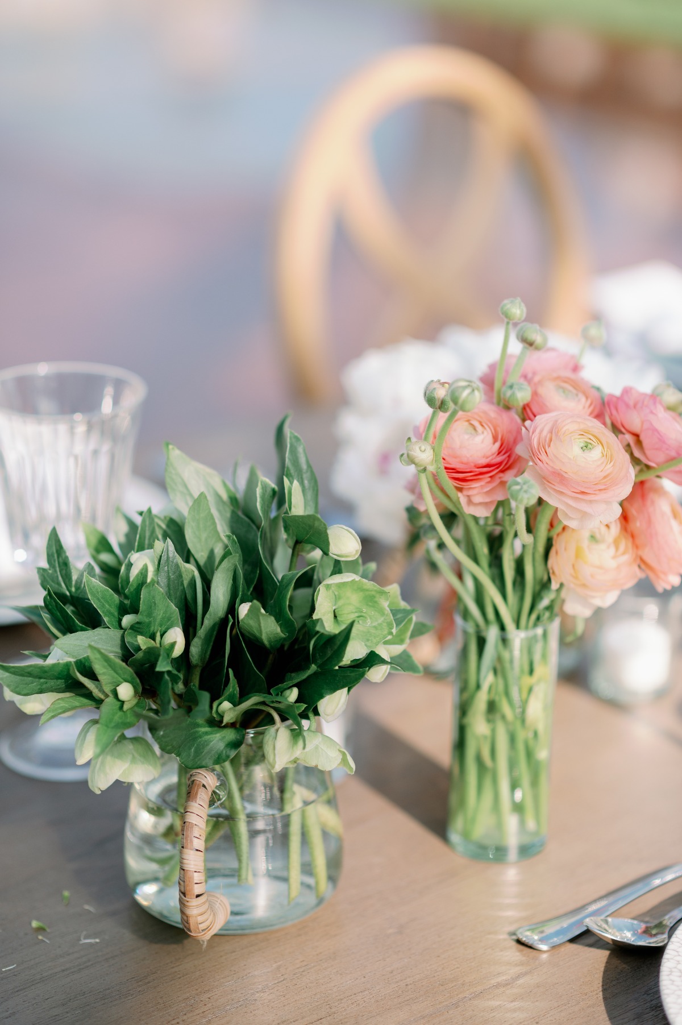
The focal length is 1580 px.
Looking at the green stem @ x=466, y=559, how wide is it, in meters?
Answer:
Approx. 0.005 m
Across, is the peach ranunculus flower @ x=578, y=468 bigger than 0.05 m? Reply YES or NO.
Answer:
YES
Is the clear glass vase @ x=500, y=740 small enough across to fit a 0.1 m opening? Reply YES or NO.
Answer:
YES
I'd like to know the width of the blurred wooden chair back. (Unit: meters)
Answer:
Approx. 0.431 m
